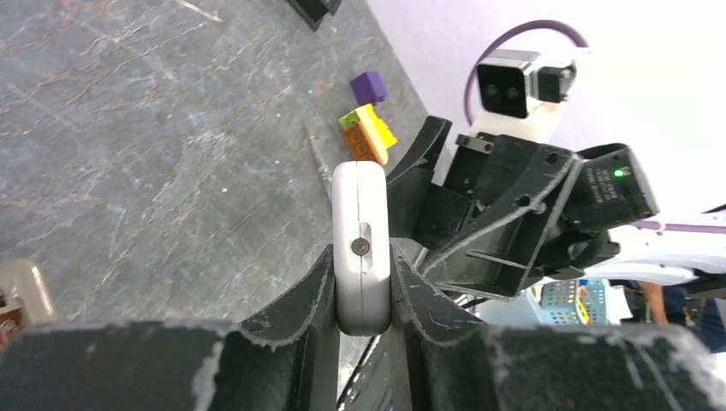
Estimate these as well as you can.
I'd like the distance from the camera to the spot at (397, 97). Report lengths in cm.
approx. 63.0 cm
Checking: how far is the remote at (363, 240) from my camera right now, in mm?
approx. 109 mm
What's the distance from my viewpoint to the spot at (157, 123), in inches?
approx. 11.8 in
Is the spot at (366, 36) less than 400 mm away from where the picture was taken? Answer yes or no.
no
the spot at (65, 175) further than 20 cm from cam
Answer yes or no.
yes
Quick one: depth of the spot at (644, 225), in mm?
approx. 376 mm
